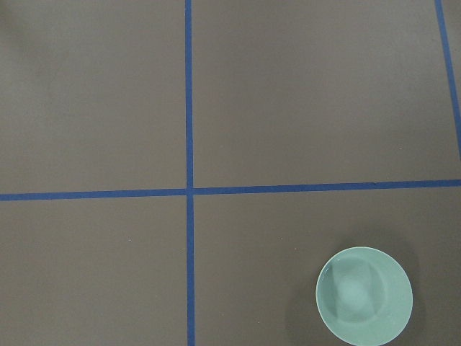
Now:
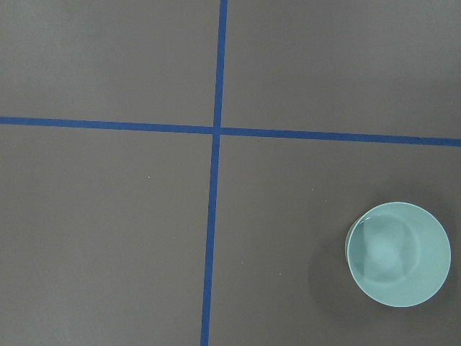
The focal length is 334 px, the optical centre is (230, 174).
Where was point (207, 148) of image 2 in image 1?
[182, 208]
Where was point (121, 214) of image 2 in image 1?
[105, 277]
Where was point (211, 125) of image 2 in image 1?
[184, 186]
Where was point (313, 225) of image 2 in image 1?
[286, 273]
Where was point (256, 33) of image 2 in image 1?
[219, 101]
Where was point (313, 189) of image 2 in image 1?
[283, 238]
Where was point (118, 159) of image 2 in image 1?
[100, 226]
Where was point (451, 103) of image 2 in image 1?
[399, 149]
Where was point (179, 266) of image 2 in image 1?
[163, 323]
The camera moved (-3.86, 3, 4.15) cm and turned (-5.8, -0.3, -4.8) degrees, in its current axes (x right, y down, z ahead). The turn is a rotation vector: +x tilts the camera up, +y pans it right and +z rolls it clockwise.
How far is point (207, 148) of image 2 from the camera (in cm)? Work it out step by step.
Same point in image 1: (182, 208)
Lens distortion: small
Without the rotation = (182, 208) rotated by (5.8, 0.3, 4.8) degrees = (183, 170)
Disparity in x = 183 - 207 = -24 px
Pixels from centre = 183 - 230 = -47 px
Depth = (focal length * move right - pixels from centre * move ahead) / disparity = (334 * (-3.86) - (-47) * 4.15) / (-24) = (-1289.24 - (-195.05)) / (-24) = -1094.19 / (-24) = 45.6 cm
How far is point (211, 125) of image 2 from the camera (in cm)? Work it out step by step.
Same point in image 1: (184, 186)
Lens distortion: small
Without the rotation = (184, 186) rotated by (5.8, 0.3, 4.8) degrees = (186, 148)
Disparity in x = 186 - 211 = -25 px
Pixels from centre = 186 - 230 = -44 px
Depth = (focal length * move right - pixels from centre * move ahead) / disparity = (334 * (-3.86) - (-44) * 4.15) / (-25) = (-1289.24 - (-182.6)) / (-25) = -1106.64 / (-25) = 44.3 cm
